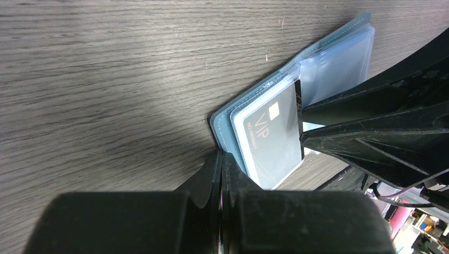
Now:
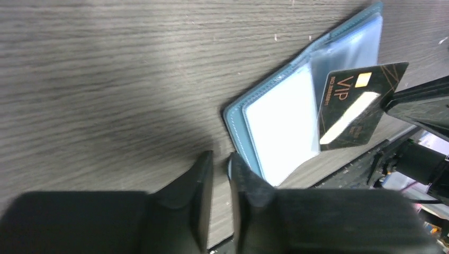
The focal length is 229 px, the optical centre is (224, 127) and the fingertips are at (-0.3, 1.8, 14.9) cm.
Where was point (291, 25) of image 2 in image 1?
[281, 45]
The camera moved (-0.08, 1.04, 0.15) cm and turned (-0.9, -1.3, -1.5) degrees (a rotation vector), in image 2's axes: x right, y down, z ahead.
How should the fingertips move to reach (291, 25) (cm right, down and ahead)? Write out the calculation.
Same point in image 1: (281, 45)
Lens distortion: small
With the camera's turn undone = (281, 45) rotated by (0.9, 1.3, 1.5) degrees = (289, 42)
Disparity in y = 42 - 25 = 17 px
Pixels from centre = 42 - 127 = -85 px
Depth = (focal length * move down - pixels from centre * move ahead) / disparity = (229 * 1.04 - (-85) * 0.15) / 17 = (238.16 - (-12.75)) / 17 = 250.91 / 17 = 14.8 cm
Right of the camera = (x - centre x) * depth / focal length = (291 - 224) * 14.8 / 229 = 4.3 cm
Down from the camera = (y - centre y) * depth / focal length = (25 - 127) * 14.8 / 229 = -6.6 cm
From the fingertips = (right, down, depth) - fingertips = (4.3, -6.6, 14.8) - (-0.3, 1.8, 14.9) = (4.6, -8.4, -0.1) cm
Between the fingers? no
